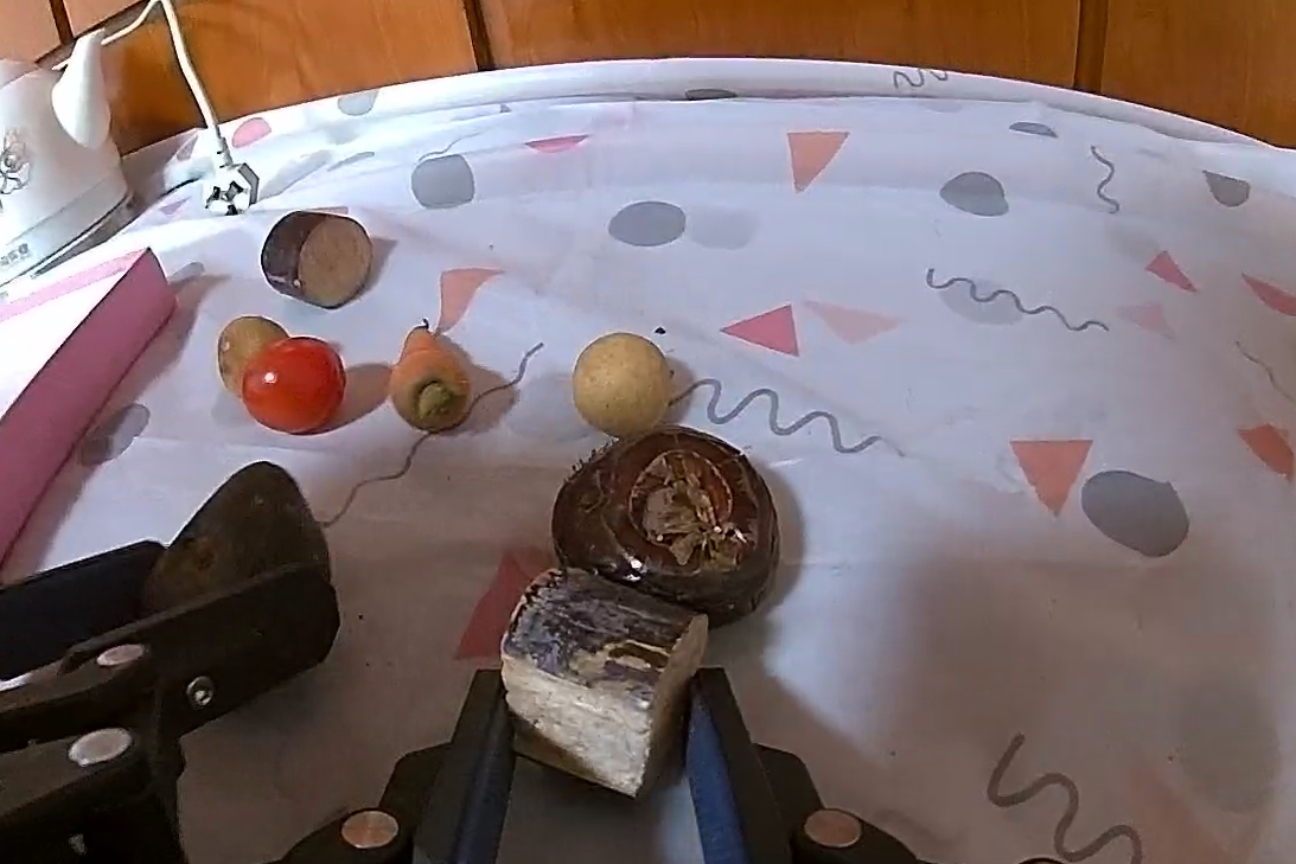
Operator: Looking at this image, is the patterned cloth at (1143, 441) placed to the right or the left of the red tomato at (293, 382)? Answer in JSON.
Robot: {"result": "right"}
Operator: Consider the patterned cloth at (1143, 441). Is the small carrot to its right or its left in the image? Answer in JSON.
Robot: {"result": "left"}
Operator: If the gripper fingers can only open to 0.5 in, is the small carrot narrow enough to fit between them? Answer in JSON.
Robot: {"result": false}
